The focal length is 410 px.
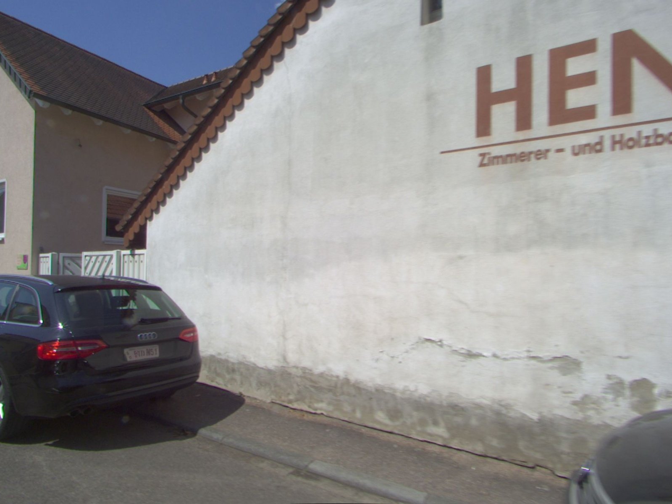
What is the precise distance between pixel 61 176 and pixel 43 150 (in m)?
0.64

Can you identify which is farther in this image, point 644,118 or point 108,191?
point 108,191

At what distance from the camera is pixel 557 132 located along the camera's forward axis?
321cm

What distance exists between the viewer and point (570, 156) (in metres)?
3.15

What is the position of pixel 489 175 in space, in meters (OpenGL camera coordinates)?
(1.29, 0.62, -3.49)

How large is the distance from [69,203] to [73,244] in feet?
3.11

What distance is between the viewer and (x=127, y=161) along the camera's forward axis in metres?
11.3

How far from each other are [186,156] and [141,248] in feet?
6.75

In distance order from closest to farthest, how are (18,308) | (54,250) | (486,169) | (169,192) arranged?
(486,169) < (18,308) < (169,192) < (54,250)

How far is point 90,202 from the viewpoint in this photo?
10.4 m

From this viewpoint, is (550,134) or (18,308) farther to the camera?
(18,308)

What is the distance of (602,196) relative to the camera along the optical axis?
9.93 feet

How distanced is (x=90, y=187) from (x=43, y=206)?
3.97 ft

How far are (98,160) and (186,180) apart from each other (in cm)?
634

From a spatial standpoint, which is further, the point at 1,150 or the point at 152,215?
the point at 1,150

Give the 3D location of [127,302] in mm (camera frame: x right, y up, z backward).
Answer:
(-2458, -574, -4866)

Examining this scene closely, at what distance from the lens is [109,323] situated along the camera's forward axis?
14.9 ft

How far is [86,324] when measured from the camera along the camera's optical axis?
14.5 ft

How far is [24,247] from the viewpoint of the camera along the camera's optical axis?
9556 millimetres

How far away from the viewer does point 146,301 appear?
5221 mm

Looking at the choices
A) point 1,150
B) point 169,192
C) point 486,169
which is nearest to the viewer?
point 486,169

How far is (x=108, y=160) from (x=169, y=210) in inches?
243

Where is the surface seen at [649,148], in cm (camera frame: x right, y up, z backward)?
(216, 69, -285)
